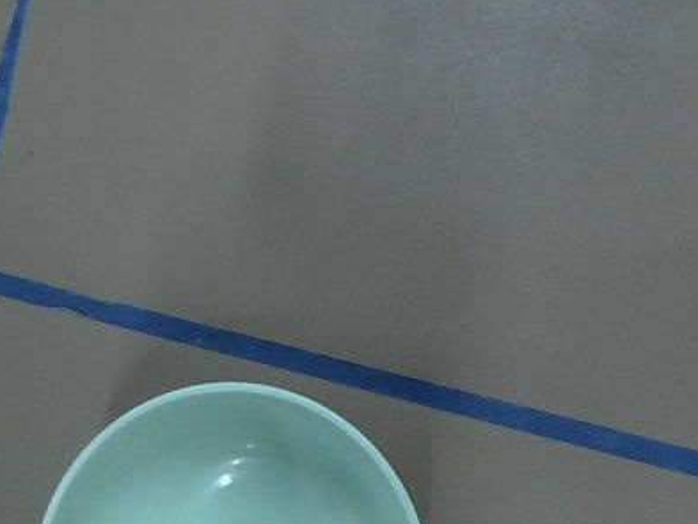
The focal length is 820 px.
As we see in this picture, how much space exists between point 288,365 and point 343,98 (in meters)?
0.112

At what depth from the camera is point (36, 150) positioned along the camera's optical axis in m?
0.349

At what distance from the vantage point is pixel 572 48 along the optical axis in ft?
1.095

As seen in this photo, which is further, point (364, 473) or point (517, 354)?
point (517, 354)

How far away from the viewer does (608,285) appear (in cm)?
32.5

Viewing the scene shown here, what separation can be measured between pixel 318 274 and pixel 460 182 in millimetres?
69

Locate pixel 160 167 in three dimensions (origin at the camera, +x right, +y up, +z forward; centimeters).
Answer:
(-7.9, 3.9, 34.4)

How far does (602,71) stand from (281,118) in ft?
0.435

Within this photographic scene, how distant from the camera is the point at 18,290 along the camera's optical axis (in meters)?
0.345

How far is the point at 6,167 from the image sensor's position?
350 mm

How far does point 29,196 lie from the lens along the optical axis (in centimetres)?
34.8

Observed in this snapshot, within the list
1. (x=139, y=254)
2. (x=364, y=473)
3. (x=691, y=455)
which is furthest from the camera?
(x=139, y=254)

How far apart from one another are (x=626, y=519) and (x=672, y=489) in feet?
0.070

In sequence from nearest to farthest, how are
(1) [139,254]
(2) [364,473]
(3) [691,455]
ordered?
(2) [364,473] → (3) [691,455] → (1) [139,254]

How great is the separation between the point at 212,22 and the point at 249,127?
0.048 meters

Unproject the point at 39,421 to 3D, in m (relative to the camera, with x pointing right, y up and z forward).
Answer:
(-0.127, -0.066, 0.339)

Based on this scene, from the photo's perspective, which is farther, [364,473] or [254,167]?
[254,167]

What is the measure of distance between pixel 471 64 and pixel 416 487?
0.172 m

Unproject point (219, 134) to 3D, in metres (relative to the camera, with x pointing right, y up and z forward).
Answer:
(-0.054, 0.053, 0.343)

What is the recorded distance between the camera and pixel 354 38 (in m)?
0.342

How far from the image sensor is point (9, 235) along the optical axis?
34.7 cm

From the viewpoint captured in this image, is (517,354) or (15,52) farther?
(15,52)

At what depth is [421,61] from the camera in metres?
0.339
